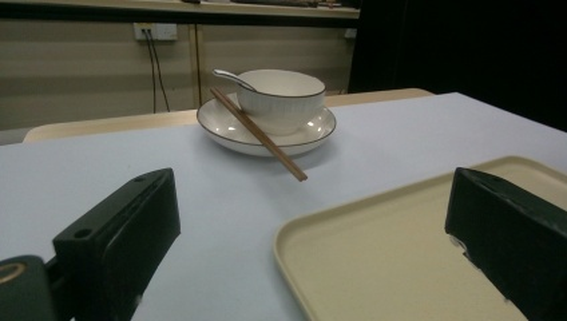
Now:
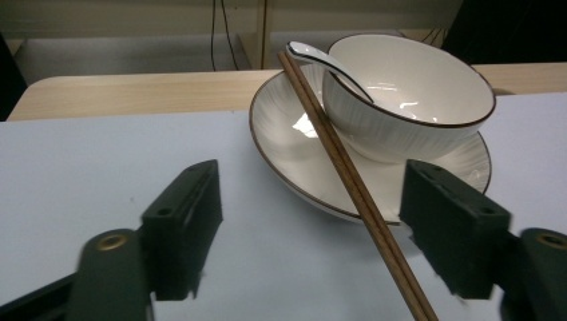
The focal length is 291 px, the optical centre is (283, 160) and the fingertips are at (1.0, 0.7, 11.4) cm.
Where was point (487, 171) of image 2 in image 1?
[333, 125]
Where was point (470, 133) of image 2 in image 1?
[317, 104]
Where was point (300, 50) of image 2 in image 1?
[219, 71]
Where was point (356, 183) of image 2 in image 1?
[264, 137]
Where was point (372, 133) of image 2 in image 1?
[264, 109]
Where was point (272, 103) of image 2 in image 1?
[210, 115]
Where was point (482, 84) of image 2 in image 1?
[318, 82]
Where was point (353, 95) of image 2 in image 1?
[249, 90]
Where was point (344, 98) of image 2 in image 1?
[247, 95]
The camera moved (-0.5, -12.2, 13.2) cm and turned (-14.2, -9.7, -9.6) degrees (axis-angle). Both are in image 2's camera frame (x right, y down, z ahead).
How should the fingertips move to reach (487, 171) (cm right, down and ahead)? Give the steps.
Match in image 1: (333, 125)
Lens distortion: small
With the camera's turn undone = (333, 125) rotated by (14.2, 9.7, 9.6) degrees = (403, 59)
Parallax in y = 59 - 171 = -112 px
Pixels from centre = 59 - 160 = -101 px
Depth = (focal length * move down - pixels from centre * move ahead) / parallax = (291 * (-12.2) - (-101) * 13.2) / (-112) = (-3550.2 - (-1333.2)) / (-112) = -2217 / (-112) = 19.8 cm
Right of the camera = (x - centre x) * depth / focal length = (487 - 283) * 19.8 / 291 = 13.9 cm
Down from the camera = (y - centre y) * depth / focal length = (171 - 160) * 19.8 / 291 = 0.7 cm
Offset = (right, down, depth) - fingertips = (13.9, 0.7, 19.8) - (1.0, 0.7, 11.4) = (12.9, 0.0, 8.4) cm
Between the fingers? no
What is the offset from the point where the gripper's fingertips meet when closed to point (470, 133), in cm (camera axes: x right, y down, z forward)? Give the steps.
Match in image 1: (317, 104)
Lens distortion: small
With the camera's turn undone = (317, 104) rotated by (14.2, 9.7, 9.6) degrees = (390, 32)
Parallax in y = 32 - 133 = -101 px
Pixels from centre = 32 - 160 = -128 px
Depth = (focal length * move down - pixels from centre * move ahead) / parallax = (291 * (-12.2) - (-128) * 13.2) / (-101) = (-3550.2 - (-1689.6)) / (-101) = -1860.6 / (-101) = 18.4 cm
Right of the camera = (x - centre x) * depth / focal length = (470 - 283) * 18.4 / 291 = 11.8 cm
Down from the camera = (y - centre y) * depth / focal length = (133 - 160) * 18.4 / 291 = -1.7 cm
Offset = (right, down, depth) - fingertips = (11.8, -1.7, 18.4) - (1.0, 0.7, 11.4) = (10.8, -2.4, 7.0) cm
Between the fingers? no
